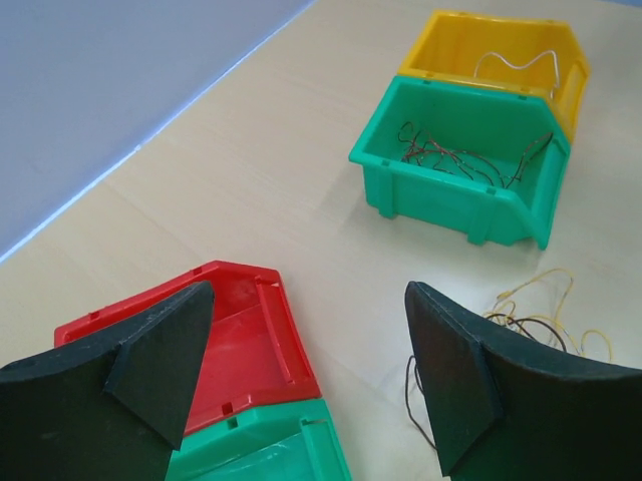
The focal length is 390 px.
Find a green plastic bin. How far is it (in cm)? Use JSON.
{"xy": [494, 129], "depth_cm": 38.6}
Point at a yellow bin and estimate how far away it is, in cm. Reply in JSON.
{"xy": [529, 57], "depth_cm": 42.9}
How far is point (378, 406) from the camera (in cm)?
31.4
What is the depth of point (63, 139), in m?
0.453
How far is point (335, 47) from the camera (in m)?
0.568
